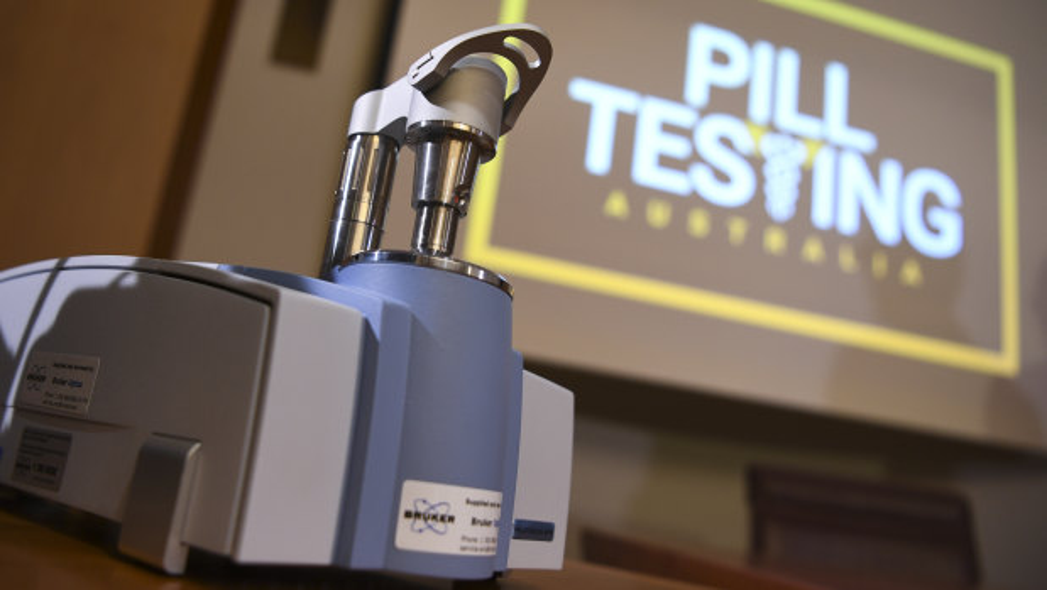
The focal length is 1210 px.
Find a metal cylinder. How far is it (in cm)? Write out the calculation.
Position in the image: (452, 149)
Edge pixels: (425, 254), (477, 58)
Size in the image = √((477 − 425)² + (254 − 58)²) = 203 px
Real size ≈ 10.0 cm
Distance from the camera = focal length × real size / size in the image = 1210 × 10.0 / 203 = 59.6 cm
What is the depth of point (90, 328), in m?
0.590
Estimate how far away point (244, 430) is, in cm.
49.6
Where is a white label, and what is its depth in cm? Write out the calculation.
Position in the image: (449, 519)
Edge pixels: (398, 514), (498, 523)
Size in the image = √((498 − 398)² + (523 − 514)²) = 100 px
Real size ≈ 4.5 cm
Distance from the camera = focal length × real size / size in the image = 1210 × 4.5 / 100 = 54.5 cm
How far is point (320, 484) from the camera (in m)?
0.507
